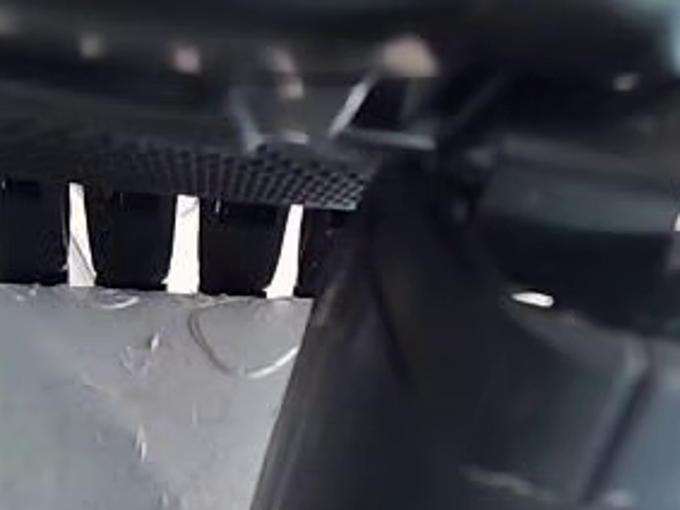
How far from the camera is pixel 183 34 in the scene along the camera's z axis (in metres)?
0.048

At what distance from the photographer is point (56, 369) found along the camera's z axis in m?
0.098

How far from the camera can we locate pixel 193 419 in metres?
0.099

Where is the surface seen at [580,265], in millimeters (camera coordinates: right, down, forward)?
(17, 1, 54)

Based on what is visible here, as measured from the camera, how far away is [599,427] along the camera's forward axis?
0.163 feet

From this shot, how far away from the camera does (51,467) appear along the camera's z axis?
0.091m

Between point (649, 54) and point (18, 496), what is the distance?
83 millimetres

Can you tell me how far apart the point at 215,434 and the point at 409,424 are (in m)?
0.053

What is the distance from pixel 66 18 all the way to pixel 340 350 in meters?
0.029

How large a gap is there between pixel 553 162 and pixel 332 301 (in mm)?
19

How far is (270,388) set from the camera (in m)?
0.105

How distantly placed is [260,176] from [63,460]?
0.045 metres

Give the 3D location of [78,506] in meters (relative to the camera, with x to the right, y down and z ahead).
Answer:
(-0.034, 0.033, 0.089)

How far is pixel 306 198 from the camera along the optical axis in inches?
4.12

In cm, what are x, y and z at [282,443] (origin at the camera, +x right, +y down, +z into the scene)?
(-0.5, 1.6, 6.2)

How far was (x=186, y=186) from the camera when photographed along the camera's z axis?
93 millimetres

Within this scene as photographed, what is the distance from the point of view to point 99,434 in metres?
0.094
